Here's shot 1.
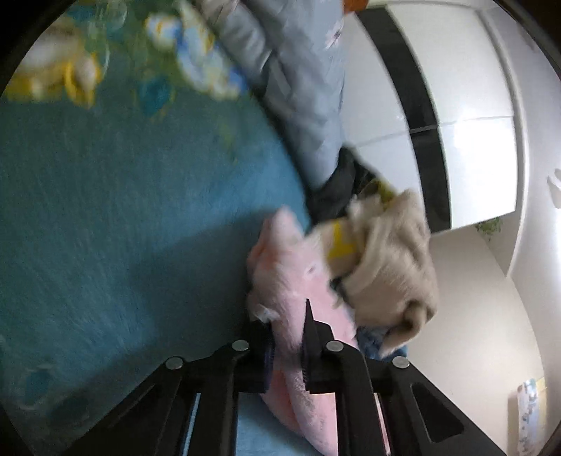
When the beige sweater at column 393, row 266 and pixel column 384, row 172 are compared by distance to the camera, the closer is the beige sweater at column 393, row 266.
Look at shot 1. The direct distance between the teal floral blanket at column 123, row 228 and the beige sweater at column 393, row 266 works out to 35.8 cm.
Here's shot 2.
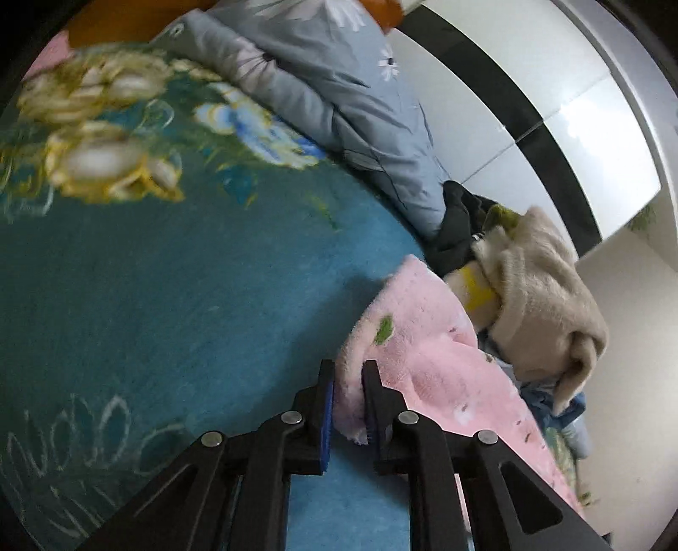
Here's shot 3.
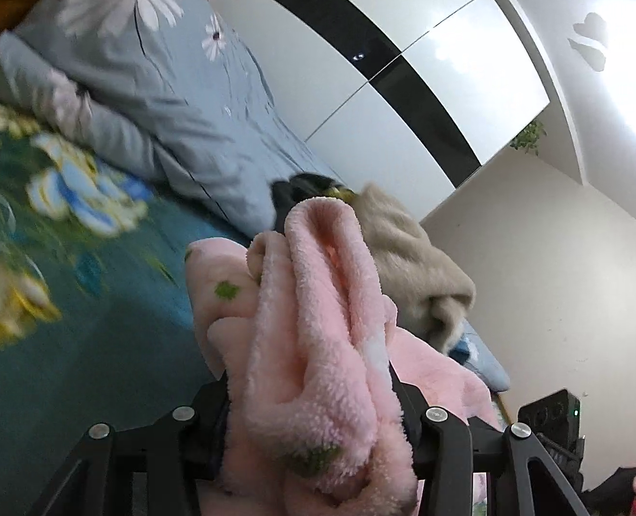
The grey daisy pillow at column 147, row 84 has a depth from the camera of 29.8 cm.
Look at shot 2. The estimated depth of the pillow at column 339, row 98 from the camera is 27.8 cm.
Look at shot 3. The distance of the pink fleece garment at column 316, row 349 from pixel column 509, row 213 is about 341.5 cm.
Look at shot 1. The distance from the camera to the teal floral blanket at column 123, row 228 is 8.3 cm.
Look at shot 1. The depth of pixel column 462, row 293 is 207.5 cm.
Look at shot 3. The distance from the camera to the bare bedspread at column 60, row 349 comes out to 14.6 cm.
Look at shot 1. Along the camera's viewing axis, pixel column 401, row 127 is 126.9 cm out.
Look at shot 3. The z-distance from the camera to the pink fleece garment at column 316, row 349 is 7.5 cm.
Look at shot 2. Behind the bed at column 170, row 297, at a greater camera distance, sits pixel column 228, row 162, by 7.7 cm.
